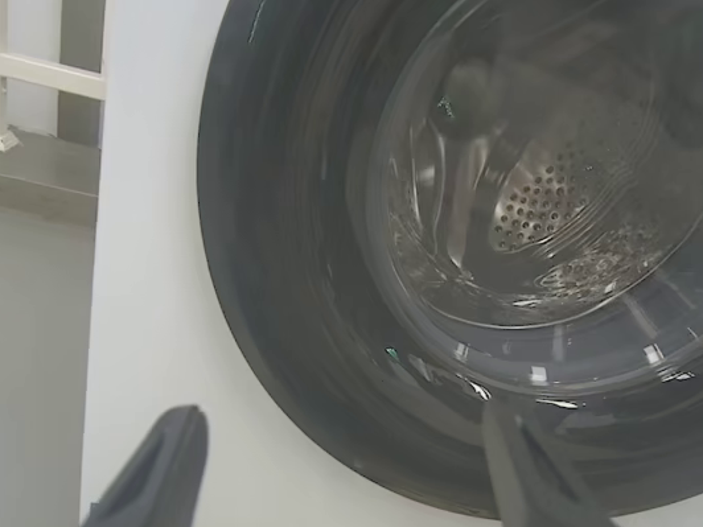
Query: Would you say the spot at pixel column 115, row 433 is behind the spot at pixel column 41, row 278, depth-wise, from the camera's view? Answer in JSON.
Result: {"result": false}
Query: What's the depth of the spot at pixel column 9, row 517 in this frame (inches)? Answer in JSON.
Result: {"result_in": 24.3}
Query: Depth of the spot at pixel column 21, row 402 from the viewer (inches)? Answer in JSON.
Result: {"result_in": 30.2}
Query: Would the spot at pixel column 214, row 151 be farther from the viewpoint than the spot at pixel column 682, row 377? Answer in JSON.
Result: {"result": false}
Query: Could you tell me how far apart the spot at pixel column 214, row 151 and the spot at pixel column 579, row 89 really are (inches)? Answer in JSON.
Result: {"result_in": 9.1}
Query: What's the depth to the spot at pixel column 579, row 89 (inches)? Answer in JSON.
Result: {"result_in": 16.7}
